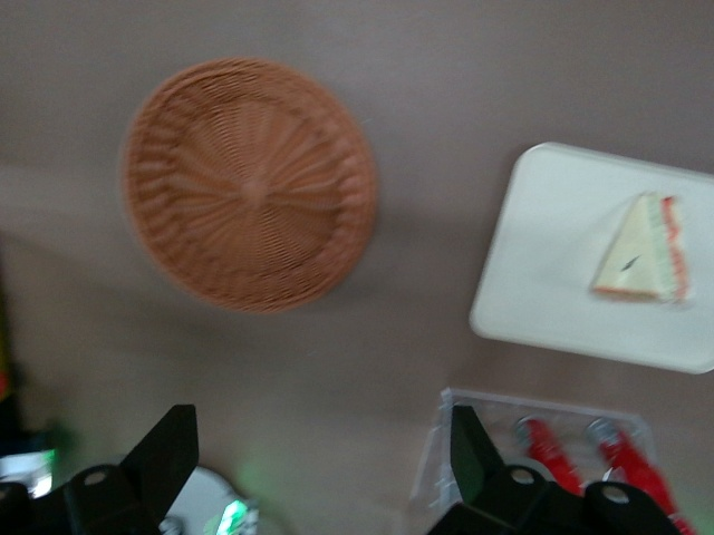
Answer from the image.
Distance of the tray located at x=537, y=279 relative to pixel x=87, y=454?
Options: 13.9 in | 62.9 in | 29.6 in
29.6 in
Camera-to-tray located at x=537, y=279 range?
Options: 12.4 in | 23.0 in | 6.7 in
23.0 in
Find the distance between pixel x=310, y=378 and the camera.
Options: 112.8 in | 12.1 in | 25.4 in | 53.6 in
25.4 in
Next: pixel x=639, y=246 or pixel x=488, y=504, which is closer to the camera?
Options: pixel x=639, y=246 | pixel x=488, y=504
pixel x=488, y=504
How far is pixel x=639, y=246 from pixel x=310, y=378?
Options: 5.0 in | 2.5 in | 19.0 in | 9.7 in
19.0 in
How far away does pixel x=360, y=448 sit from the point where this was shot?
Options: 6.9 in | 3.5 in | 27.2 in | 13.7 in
27.2 in
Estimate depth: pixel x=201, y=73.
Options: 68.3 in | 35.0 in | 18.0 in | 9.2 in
18.0 in
